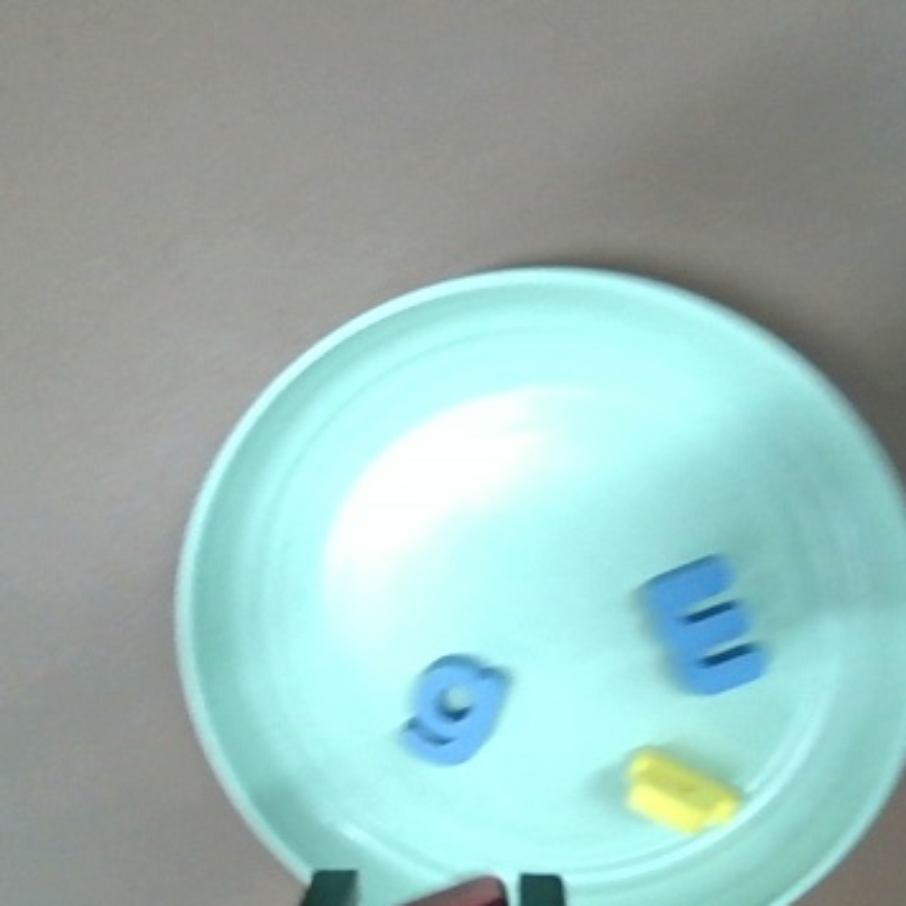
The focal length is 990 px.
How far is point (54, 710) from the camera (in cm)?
31.9
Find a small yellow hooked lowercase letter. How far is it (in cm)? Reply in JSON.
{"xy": [669, 792], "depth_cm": 28.7}
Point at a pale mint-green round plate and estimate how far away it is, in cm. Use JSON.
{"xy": [470, 478], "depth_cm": 27.5}
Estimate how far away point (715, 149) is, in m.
0.248
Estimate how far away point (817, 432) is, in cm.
24.7
